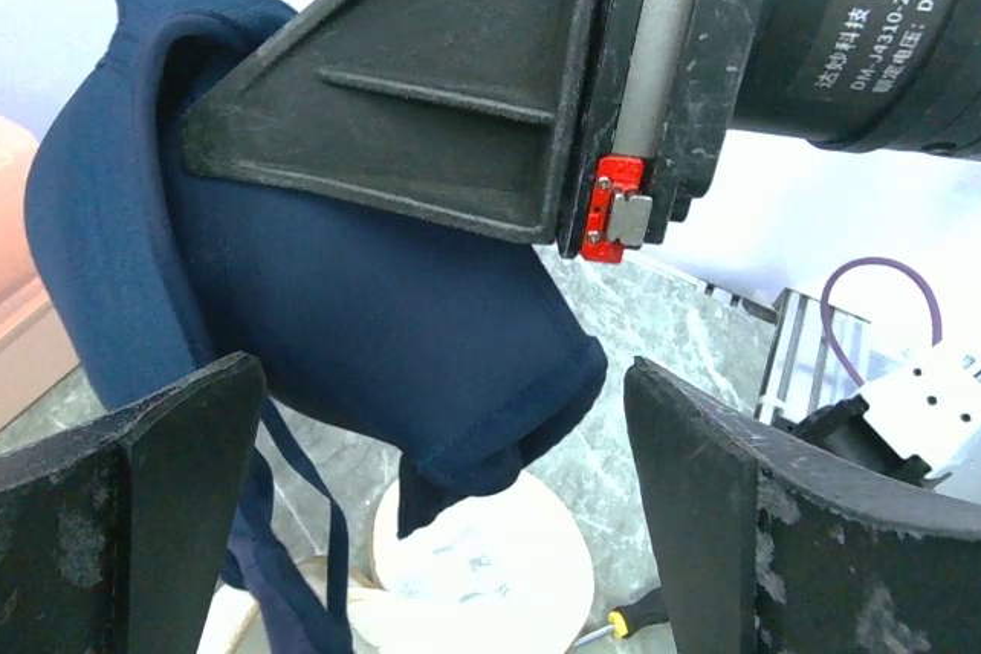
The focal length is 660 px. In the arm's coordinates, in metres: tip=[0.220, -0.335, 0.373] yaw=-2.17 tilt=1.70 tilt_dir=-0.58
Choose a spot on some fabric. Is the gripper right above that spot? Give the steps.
Fabric: pixel (404, 321)
Where the gripper would land: (439, 371)
Error right in the image: about -0.009 m
Error up in the image: about 0.006 m
Image right, in the arm's axes = (cos(yaw), sin(yaw)) = (cos(-2.17), sin(-2.17)) = (-0.564, -0.826)
Image up, in the arm's axes = (-sin(yaw), cos(yaw)) = (0.826, -0.564)
Move = error right * image right + error up * image up = -0.009 * (-0.564, -0.826) + 0.006 * (0.826, -0.564) = (0.010, 0.004) m
Target = tip + move = (0.220, -0.335) + (0.010, 0.004) = (0.230, -0.331) m
Distance to move = sqrt(0.010^2 + 0.004^2) = 0.011 m
Lined up (within 0.02 m)? 0.011 < 0.02, so yes
